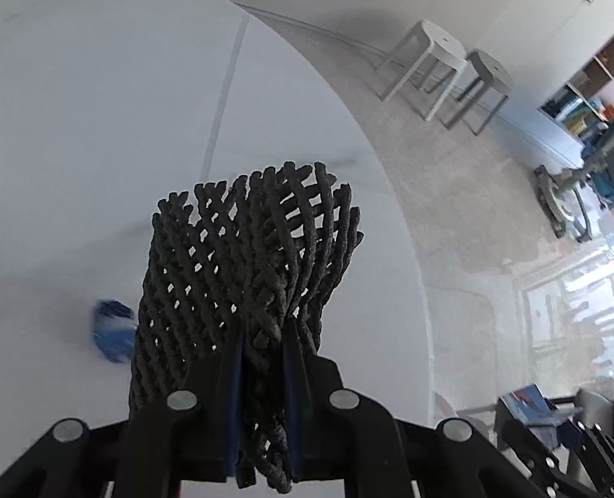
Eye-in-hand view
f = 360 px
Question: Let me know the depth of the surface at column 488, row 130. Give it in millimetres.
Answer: Approx. 2122 mm.

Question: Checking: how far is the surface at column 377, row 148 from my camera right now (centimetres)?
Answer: Approx. 154.6 cm.

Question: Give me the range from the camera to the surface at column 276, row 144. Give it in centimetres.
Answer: Approx. 34.3 cm.

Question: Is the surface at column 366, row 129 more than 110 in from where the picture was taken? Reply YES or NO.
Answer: NO.

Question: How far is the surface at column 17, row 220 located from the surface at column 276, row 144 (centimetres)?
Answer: Approx. 24.6 cm.

